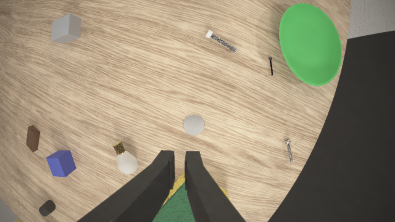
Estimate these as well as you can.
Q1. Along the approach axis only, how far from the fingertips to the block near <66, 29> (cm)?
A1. 6.7 cm

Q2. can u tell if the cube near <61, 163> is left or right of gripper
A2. left

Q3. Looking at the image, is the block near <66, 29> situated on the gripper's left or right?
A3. left

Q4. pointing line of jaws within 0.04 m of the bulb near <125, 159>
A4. no

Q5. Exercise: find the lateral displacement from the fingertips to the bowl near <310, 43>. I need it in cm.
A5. right: 16.8 cm

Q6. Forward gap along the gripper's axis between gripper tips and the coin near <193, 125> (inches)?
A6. 3.8 in

